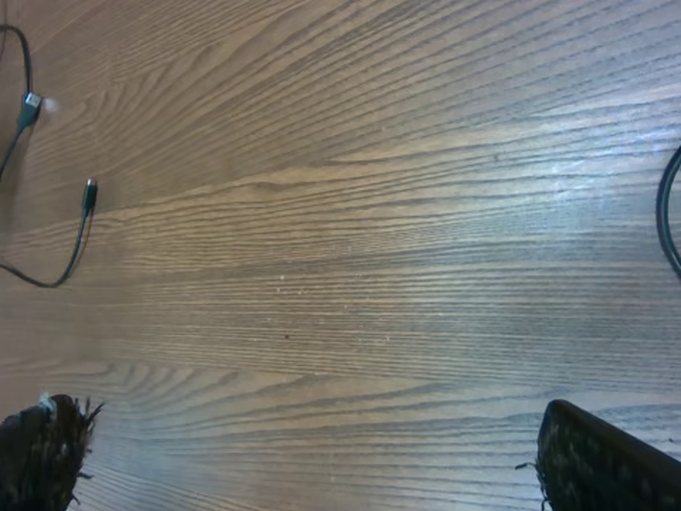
> Estimate depth: the spot at pixel (338, 121). I need it in m. Answer in a sentence.
It's roughly 0.335 meters from the lens.
> What is the depth value of the spot at pixel (60, 355)? I need it in m. Tell me briefly.
Maybe 0.529 meters.
> How far from the camera would you say the spot at pixel (380, 393) is? I need it in m. Answer in a sentence.
That's 0.334 meters.
> How far is the spot at pixel (483, 278) from where the picture was taken? I need it in m. Answer in a sentence.
It's roughly 0.295 meters from the lens.
> I'd like the distance from the camera to the spot at pixel (161, 462). I need it in m. Answer in a sentence.
I'd estimate 0.455 meters.
> Estimate the real-world distance between the spot at pixel (380, 393) and the spot at pixel (161, 462). I need it in m. Tell me briefly.
Looks like 0.265 meters.
> How far is the spot at pixel (344, 267) from where the picture was taken? I need it in m. Answer in a sentence.
The spot at pixel (344, 267) sits about 0.341 meters away.
